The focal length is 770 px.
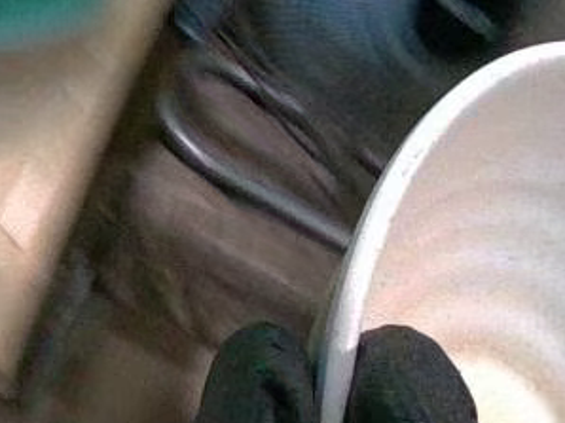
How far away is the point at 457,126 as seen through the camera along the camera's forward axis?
4.00 inches

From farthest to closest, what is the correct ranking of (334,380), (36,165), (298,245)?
1. (298,245)
2. (36,165)
3. (334,380)

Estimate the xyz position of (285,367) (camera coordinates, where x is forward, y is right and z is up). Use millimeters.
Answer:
(75, 0, -15)

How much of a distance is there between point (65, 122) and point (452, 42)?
503 mm

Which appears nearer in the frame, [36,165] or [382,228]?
[382,228]

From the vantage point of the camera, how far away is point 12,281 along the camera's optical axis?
0.628ft

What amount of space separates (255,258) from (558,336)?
53.8 centimetres

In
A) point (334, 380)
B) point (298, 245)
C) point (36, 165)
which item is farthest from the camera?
point (298, 245)

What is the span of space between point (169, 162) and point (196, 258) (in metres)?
0.090

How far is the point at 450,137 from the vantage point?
4.06 inches

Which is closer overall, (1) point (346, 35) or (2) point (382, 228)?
(2) point (382, 228)

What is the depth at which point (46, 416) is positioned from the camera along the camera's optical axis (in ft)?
2.839

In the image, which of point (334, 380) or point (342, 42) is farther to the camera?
point (342, 42)

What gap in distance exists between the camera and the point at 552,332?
157mm

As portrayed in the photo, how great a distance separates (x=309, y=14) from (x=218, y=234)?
22.4 centimetres

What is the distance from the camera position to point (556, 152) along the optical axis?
0.457 feet

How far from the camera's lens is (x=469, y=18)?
661mm

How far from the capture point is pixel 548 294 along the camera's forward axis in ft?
0.512

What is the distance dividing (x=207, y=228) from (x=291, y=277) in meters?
0.088

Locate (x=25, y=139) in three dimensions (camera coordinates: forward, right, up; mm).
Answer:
(230, -77, 21)

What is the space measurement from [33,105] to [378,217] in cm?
18.5

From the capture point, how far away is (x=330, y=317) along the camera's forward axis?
0.266 feet

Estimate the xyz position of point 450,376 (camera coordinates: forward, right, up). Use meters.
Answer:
(0.077, 0.017, -0.017)
